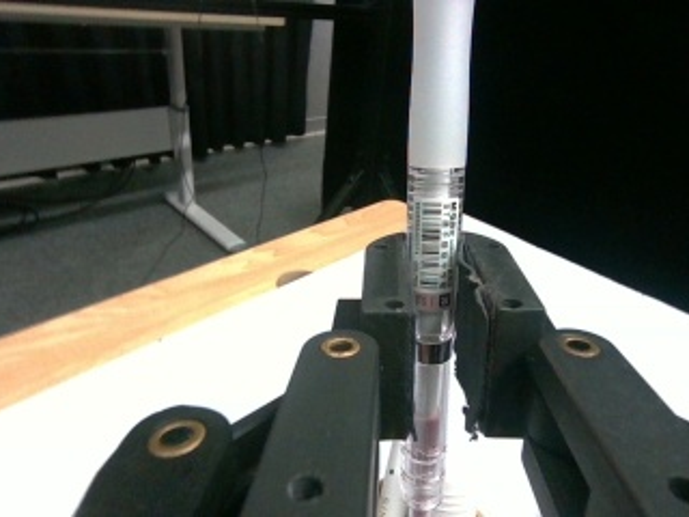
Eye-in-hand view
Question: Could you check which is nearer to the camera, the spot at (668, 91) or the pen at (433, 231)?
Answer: The pen at (433, 231).

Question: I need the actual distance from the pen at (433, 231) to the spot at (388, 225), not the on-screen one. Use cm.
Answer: 51 cm.

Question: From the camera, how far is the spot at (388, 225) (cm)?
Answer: 60 cm.

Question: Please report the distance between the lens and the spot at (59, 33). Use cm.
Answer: 159 cm.

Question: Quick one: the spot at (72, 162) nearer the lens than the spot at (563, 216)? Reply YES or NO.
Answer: NO.

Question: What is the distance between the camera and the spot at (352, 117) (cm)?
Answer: 150 cm.

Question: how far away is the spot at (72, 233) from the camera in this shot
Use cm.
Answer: 166 cm.

